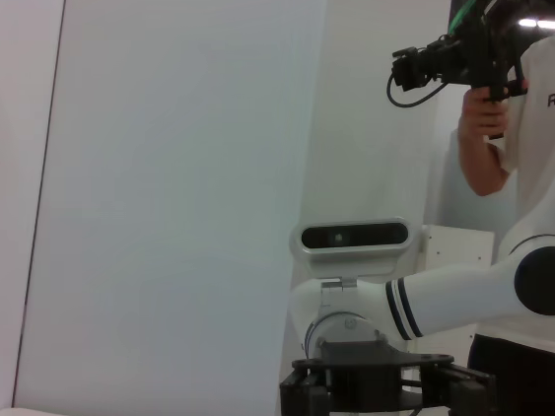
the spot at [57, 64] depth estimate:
905 mm
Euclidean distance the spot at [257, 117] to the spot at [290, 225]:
175 mm
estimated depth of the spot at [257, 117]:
931 mm
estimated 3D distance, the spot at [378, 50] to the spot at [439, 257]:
660 mm
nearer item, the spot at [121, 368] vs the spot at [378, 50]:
the spot at [121, 368]
